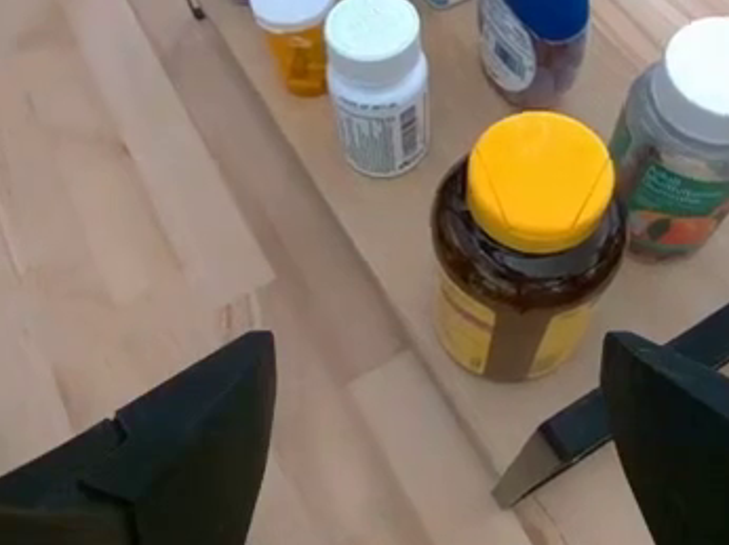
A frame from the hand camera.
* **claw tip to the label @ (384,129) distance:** 24.7 cm.
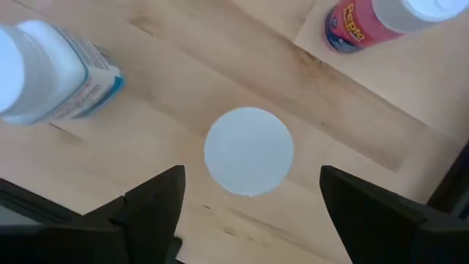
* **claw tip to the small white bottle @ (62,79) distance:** 10.1 cm.
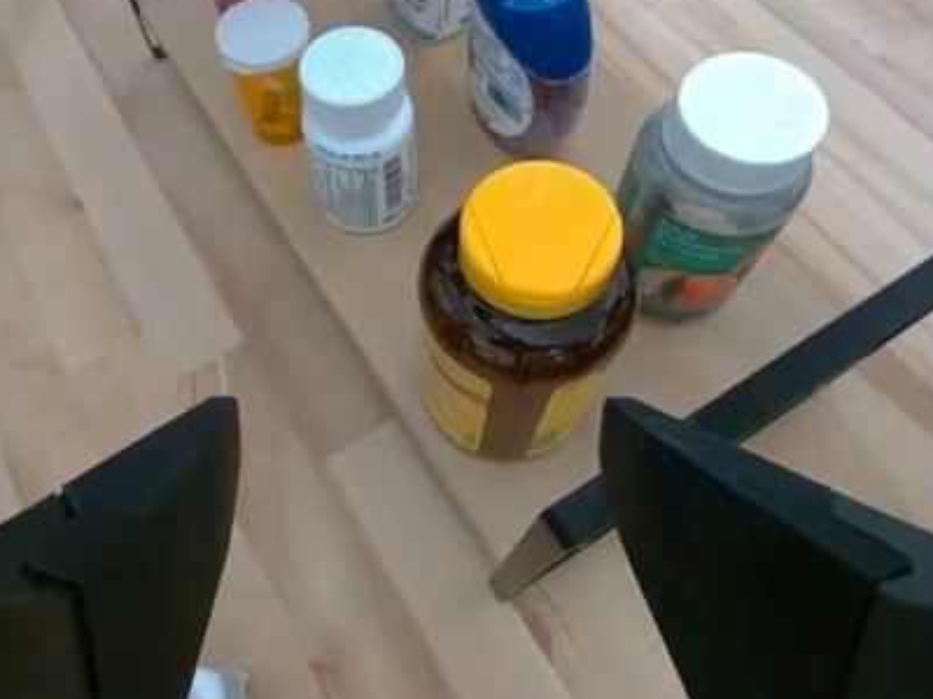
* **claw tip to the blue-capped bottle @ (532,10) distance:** 26.0 cm.
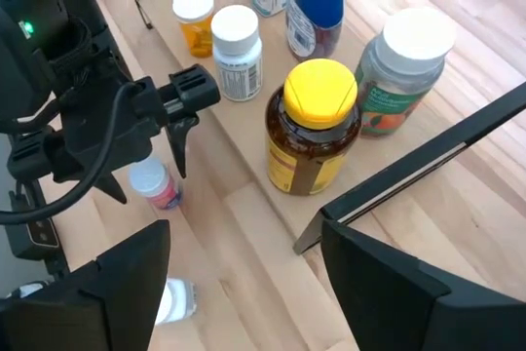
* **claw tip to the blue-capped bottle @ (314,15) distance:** 27.5 cm.
